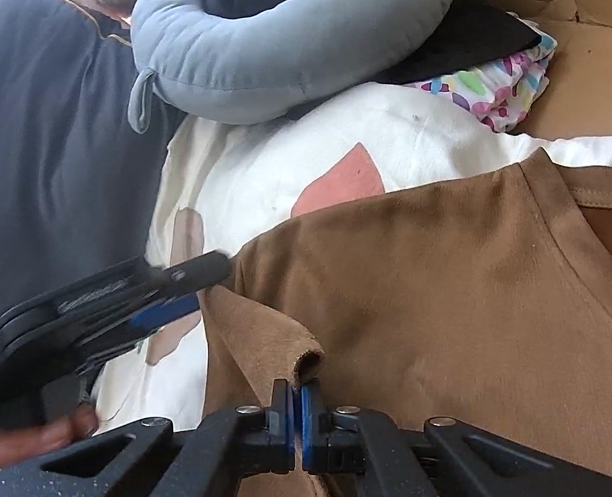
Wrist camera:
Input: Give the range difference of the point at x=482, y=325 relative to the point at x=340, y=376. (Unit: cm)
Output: -3 cm
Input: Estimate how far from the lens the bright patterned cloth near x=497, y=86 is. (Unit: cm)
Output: 28 cm
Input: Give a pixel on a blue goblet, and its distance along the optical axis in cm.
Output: I don't see the blue goblet anywhere in the frame.
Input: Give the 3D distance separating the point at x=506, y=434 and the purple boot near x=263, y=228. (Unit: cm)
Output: No purple boot in view, so I can't say.
